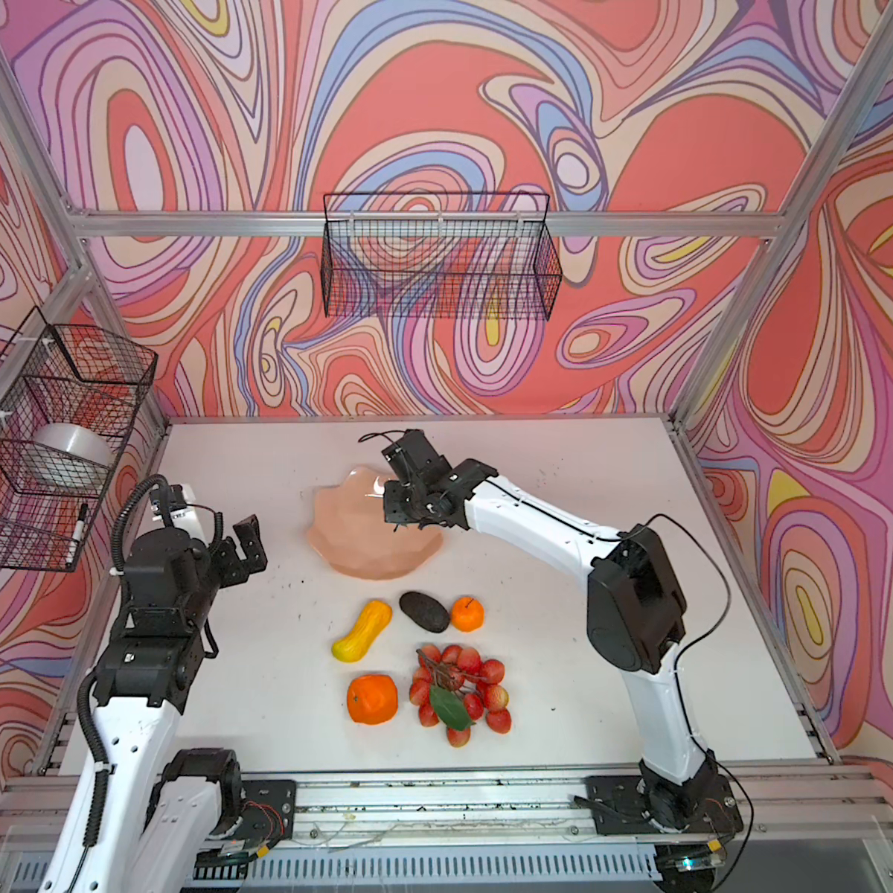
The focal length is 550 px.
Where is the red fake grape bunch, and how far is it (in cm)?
(452, 686), 81.6 cm
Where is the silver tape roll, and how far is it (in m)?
(85, 442), 0.756 m
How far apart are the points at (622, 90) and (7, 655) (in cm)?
122.0
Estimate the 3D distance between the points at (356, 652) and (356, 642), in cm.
1.5
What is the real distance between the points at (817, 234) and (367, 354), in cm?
80.3
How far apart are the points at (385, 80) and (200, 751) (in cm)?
95.7
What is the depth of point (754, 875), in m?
0.700
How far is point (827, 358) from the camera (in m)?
0.845
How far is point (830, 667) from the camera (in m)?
0.852
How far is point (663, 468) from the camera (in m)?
1.161
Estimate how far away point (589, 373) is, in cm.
119.6
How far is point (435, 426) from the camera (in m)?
1.262
